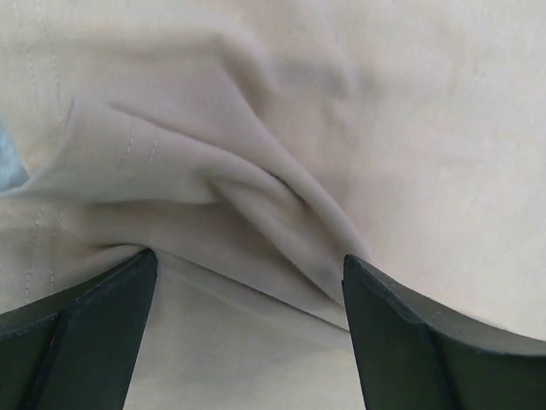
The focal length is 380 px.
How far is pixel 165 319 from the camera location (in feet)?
0.515

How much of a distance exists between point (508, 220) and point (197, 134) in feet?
0.593

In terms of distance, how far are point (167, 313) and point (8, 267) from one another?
0.200ft

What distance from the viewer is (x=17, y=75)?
0.392 ft

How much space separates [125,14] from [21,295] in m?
0.102

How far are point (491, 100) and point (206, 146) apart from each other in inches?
5.73

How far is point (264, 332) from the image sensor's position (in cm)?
17.3

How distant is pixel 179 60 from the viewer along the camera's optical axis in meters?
0.134

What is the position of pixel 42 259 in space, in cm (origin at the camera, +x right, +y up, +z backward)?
(-8.0, -1.9, -12.8)

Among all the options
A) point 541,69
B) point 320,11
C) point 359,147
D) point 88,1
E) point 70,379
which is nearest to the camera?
point 70,379

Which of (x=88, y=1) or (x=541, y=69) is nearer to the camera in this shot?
(x=88, y=1)

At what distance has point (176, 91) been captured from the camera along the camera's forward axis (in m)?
0.135

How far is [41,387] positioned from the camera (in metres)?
0.073

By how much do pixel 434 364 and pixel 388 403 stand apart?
0.033 m

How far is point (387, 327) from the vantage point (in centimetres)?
9.6

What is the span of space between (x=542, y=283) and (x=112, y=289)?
254mm

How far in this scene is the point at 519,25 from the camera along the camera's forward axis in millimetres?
185

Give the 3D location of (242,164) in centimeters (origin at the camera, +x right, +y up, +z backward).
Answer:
(-1.2, 1.5, -14.4)

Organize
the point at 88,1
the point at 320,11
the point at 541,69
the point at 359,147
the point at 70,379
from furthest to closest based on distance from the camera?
the point at 541,69
the point at 359,147
the point at 320,11
the point at 88,1
the point at 70,379

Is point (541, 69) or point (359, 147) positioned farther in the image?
point (541, 69)

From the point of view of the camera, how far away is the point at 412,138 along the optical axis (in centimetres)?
17.9

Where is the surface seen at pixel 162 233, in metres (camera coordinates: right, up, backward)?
(-0.042, -0.011, -0.142)

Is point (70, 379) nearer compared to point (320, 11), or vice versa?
point (70, 379)
